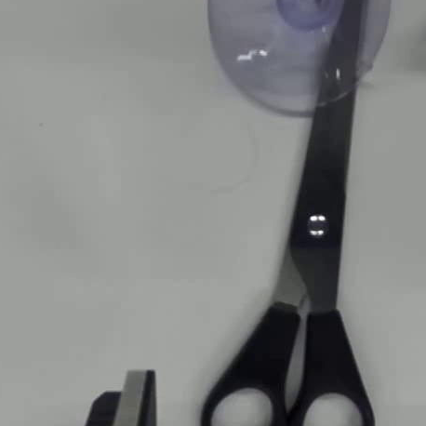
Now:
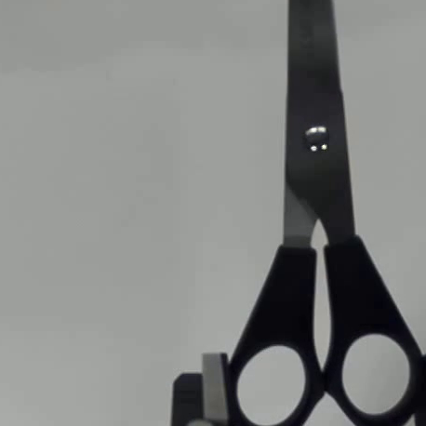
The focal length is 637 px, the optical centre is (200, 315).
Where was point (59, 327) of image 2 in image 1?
out of view
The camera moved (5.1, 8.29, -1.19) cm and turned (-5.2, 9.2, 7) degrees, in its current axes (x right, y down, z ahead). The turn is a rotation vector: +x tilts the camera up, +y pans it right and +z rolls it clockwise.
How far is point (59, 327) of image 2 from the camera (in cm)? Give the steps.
Match in image 1: out of view, so can't triangulate
Depth by eye ≈ 24.7 cm
